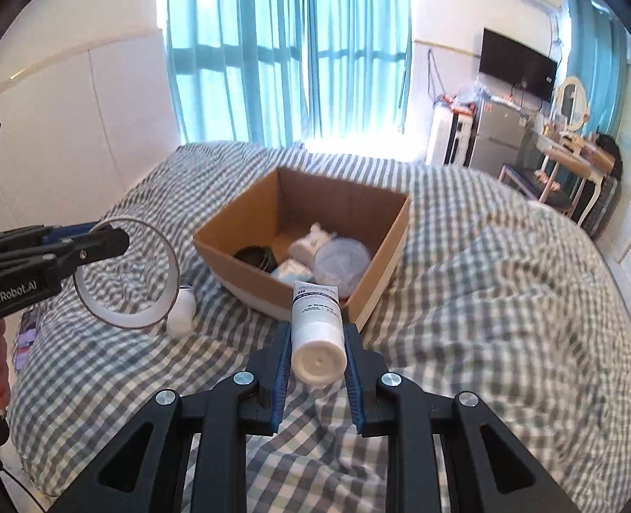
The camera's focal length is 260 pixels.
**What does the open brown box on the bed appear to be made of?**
Cardboard

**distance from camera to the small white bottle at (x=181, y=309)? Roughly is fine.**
About 31cm from the camera.

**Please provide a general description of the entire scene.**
The photo shows a bedroom in which a black gripper holds a white container above a bed with a checked cover. An open box containing several items rests on the bed, and another gripper at the left holds a pale ring. Blue curtains, a wall-mounted screen and a dressing table with a mirror are visible in the background.

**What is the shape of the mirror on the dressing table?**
The mirror is oval.

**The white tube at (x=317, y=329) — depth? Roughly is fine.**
Approximately 10cm.

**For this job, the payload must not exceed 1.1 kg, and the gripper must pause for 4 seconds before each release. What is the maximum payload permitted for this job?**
1.1 kg

